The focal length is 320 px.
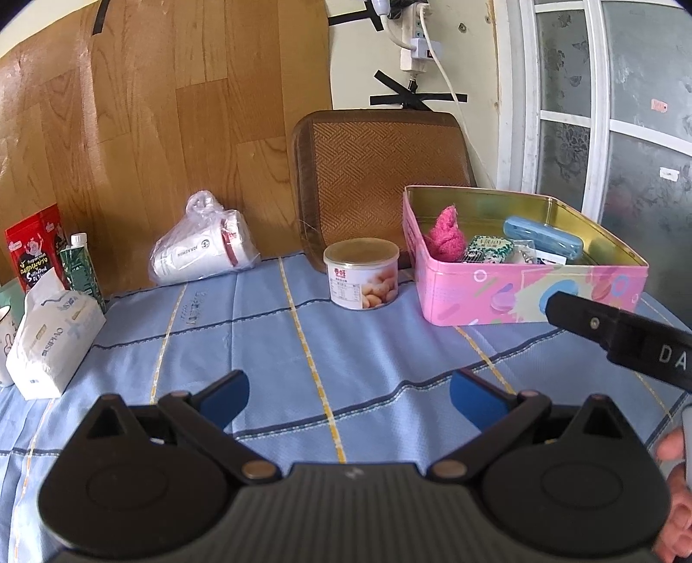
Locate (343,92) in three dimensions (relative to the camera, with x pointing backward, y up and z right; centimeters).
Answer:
(-48.1, 35.7, -1.8)

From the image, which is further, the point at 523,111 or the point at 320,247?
the point at 523,111

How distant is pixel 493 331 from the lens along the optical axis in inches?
11.71

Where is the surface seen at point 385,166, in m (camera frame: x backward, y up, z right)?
(-0.530, 0.228, 0.055)

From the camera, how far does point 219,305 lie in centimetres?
37.5

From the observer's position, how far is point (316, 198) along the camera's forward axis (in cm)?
51.4

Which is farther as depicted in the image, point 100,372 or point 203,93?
point 203,93

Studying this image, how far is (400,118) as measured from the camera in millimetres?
517

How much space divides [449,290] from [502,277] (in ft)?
0.174

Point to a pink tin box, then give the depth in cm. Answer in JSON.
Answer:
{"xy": [519, 299], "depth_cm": 28.8}

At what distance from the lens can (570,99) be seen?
0.456 meters

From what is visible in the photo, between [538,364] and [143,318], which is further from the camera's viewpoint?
[143,318]

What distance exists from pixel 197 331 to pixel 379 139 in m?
0.422

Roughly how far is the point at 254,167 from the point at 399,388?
43.1 centimetres

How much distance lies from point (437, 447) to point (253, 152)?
496 mm

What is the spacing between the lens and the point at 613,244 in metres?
0.343

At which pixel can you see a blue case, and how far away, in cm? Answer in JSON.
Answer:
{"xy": [543, 238], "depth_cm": 43.0}

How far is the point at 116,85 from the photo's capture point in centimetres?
31.9

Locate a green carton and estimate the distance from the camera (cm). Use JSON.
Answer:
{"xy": [82, 269], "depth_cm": 34.3}

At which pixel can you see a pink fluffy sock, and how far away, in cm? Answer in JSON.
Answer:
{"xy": [446, 234], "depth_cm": 36.3}

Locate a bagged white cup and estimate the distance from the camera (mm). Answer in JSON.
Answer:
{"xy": [203, 247], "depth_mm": 415}

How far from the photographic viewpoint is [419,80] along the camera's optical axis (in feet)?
1.672

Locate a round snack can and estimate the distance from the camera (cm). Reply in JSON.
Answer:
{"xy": [361, 275], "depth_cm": 32.5}
